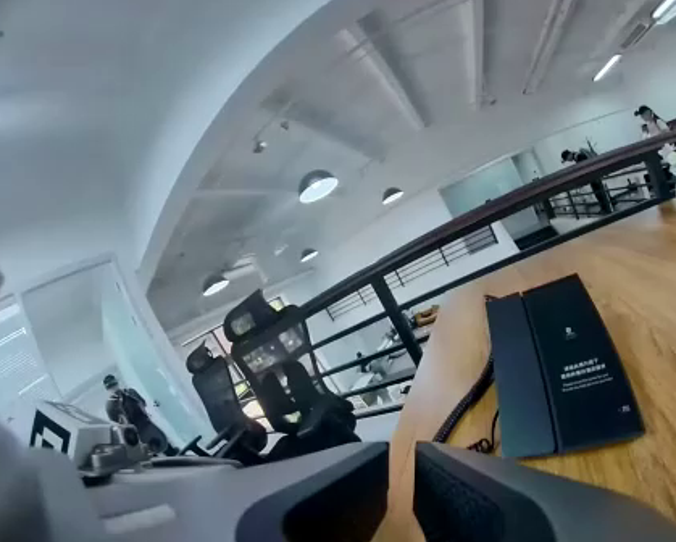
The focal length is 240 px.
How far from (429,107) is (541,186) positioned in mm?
5575

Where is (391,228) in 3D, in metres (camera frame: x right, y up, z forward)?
(1.433, 1.215, 6.729)

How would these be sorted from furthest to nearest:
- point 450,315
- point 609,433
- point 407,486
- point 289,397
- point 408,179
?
point 408,179 → point 289,397 → point 450,315 → point 407,486 → point 609,433

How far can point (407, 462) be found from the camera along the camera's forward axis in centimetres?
21.7

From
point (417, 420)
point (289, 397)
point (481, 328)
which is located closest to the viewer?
point (417, 420)

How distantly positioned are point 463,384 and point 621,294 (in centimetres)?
32.2

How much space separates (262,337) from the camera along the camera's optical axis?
1.225 meters

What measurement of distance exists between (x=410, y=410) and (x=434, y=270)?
6.482 m

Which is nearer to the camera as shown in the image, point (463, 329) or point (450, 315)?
point (463, 329)

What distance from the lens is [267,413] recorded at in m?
1.206

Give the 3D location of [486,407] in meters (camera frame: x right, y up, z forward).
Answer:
(0.174, -0.161, 0.223)

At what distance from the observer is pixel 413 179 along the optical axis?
627.9cm

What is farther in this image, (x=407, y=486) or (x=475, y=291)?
(x=475, y=291)

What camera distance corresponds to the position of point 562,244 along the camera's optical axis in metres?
0.622

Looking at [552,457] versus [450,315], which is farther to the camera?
[450,315]

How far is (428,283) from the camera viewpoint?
6.343 metres

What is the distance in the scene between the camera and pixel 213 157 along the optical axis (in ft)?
5.463

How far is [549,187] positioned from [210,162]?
1.963m

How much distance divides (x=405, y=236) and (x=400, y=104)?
3308mm

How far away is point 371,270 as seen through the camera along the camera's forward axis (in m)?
1.096

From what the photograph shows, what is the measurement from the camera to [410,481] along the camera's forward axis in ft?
0.622

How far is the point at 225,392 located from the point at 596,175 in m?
2.337

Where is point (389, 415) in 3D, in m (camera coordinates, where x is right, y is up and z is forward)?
(0.303, -0.933, 1.370)
